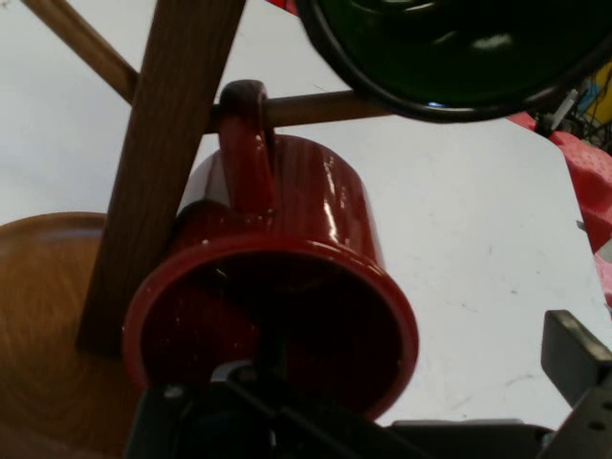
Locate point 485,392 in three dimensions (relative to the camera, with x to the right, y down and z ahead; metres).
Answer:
(0.107, 0.099, 0.350)

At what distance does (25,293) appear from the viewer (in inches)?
10.03

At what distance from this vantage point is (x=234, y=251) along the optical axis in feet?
0.567

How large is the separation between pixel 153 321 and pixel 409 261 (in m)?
0.244

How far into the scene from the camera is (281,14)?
2.377 ft

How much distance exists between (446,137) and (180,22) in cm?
51.0

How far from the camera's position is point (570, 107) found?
2000 millimetres

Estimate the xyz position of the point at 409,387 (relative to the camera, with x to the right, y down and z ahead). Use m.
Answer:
(0.059, 0.091, 0.330)

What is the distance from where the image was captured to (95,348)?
0.794 feet

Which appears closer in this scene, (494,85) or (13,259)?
(494,85)

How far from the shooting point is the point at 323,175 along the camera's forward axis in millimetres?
212

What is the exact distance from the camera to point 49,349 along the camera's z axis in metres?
0.240

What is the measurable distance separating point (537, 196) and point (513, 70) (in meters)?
0.495

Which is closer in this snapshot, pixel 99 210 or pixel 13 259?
pixel 13 259

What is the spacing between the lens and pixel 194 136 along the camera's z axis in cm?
17.4

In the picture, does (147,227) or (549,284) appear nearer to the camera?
(147,227)

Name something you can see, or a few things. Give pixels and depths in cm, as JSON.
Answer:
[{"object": "red mug", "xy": [286, 250], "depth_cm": 17.3}]

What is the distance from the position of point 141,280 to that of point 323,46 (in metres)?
0.118
